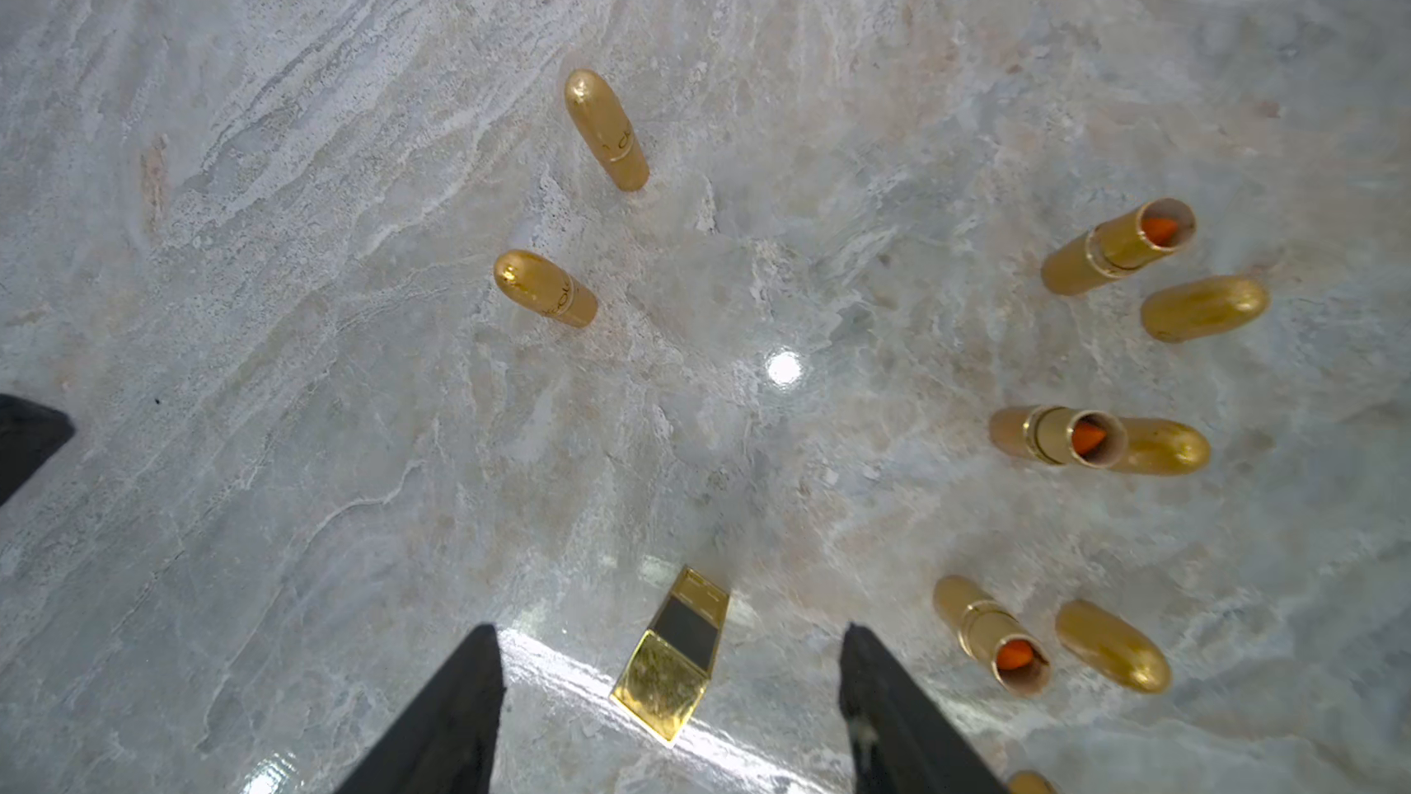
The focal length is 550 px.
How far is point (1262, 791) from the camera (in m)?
0.194
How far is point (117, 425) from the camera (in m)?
0.296
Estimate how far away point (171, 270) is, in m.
0.304
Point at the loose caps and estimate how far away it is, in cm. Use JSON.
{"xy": [1205, 307], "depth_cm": 19.1}
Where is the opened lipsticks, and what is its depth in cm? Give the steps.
Position in the image: (1116, 244)
Opposite edges: (1044, 285), (1192, 211)
Size in the image = √((1192 - 1044)² + (285 - 211)²) = 165 px
Physical size ≈ 5.6 cm
Distance from the camera = focal length · physical size / size in the image = 550 · 5.6 / 165 = 18.7 cm
